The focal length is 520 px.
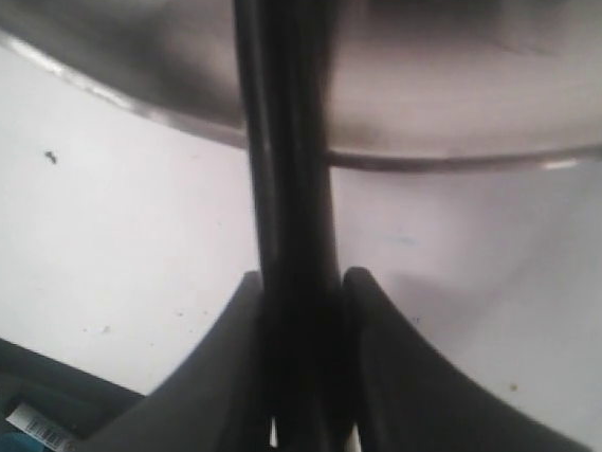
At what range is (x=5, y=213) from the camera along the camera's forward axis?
0.519 ft

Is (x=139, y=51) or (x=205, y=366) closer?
(x=205, y=366)

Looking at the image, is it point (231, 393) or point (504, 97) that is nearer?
point (231, 393)

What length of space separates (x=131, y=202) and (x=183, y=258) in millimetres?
22

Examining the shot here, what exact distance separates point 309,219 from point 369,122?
0.106 ft

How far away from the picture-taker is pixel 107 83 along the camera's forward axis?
128 mm

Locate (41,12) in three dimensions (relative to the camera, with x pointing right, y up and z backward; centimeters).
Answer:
(-6.1, 5.1, -12.2)

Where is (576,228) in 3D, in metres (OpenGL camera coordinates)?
(0.065, 0.000, -0.125)

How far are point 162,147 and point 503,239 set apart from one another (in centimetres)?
9.0

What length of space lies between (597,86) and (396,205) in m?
0.050

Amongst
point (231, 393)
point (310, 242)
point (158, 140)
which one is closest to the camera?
point (231, 393)

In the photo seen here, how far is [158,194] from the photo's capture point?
0.472 ft

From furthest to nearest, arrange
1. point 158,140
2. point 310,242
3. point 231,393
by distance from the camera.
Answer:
point 158,140, point 310,242, point 231,393

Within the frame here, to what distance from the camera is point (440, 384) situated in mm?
74

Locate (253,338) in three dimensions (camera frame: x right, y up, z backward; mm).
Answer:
(-8, -19, -90)

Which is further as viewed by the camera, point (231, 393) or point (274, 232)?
point (274, 232)

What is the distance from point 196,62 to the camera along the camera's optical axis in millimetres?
121

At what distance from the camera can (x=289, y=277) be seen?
0.339 feet

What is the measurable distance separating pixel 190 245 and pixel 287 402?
61 millimetres

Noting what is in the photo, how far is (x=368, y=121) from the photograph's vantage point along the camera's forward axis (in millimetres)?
120

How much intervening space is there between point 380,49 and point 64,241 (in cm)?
11.0

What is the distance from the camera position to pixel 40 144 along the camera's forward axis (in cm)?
14.4

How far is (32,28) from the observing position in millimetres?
125
